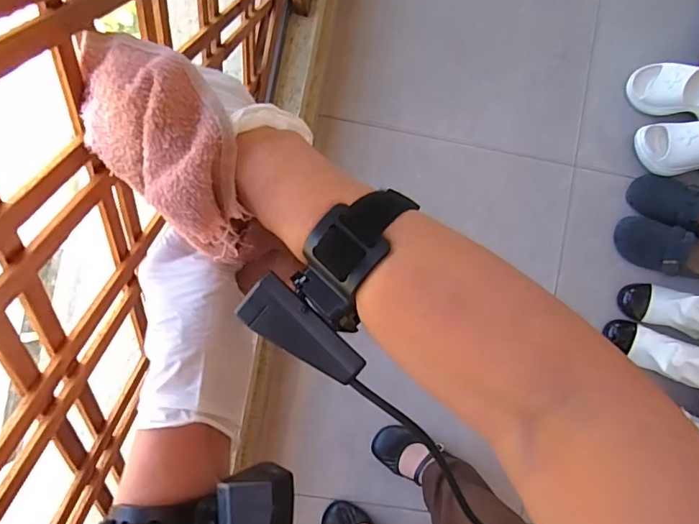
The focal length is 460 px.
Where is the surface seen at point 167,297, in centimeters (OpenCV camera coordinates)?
(-10.1, 2.0, 27.3)

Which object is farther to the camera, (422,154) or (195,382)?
(422,154)

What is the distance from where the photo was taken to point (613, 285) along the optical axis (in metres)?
1.011

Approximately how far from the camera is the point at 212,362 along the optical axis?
0.264 metres

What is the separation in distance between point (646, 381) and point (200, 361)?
0.708 ft

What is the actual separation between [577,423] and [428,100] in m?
0.945

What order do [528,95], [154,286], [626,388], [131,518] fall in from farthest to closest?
[528,95] → [154,286] → [131,518] → [626,388]

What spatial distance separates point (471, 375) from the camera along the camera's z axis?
0.640 ft

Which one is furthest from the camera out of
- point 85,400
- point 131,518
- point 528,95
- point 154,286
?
point 528,95

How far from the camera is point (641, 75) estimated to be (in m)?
0.971

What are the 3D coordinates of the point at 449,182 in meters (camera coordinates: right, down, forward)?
(0.233, -0.182, 1.046)

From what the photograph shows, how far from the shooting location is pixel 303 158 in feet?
0.811

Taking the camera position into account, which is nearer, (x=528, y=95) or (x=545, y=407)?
(x=545, y=407)

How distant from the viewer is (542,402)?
7.12 inches

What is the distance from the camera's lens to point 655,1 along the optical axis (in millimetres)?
1016

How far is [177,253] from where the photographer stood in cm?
28.8

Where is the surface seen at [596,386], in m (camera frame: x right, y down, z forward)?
(0.097, 0.049, 0.175)

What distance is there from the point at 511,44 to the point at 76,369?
1.017m

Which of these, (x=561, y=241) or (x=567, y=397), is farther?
(x=561, y=241)

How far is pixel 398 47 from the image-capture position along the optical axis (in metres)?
0.987

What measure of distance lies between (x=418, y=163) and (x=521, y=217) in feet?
0.866

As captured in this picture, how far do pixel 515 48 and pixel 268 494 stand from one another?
1041mm

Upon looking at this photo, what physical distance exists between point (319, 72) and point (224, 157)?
2.445 ft
